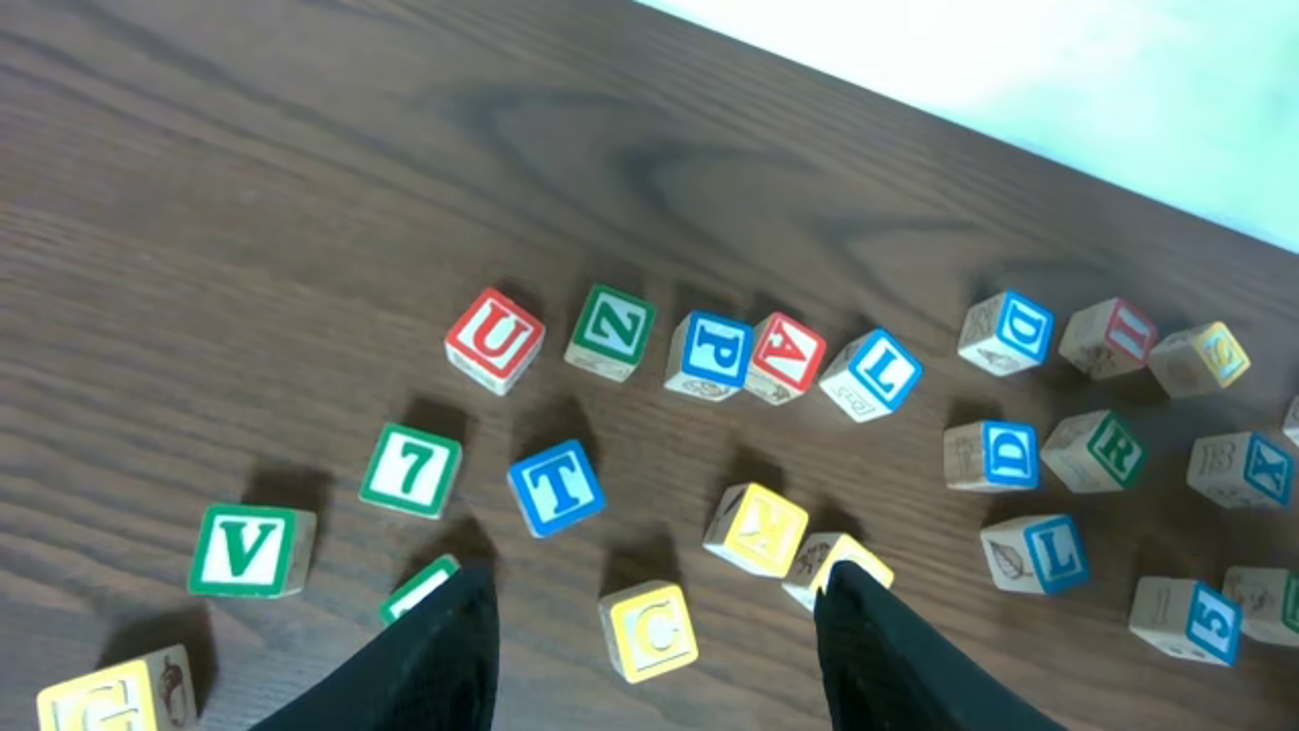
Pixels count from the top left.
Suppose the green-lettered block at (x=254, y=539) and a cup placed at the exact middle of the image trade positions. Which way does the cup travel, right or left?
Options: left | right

left

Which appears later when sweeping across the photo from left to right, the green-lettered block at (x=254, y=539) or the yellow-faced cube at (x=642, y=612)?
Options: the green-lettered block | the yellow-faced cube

the yellow-faced cube

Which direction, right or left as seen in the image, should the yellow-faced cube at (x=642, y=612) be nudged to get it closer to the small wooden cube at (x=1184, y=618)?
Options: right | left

right

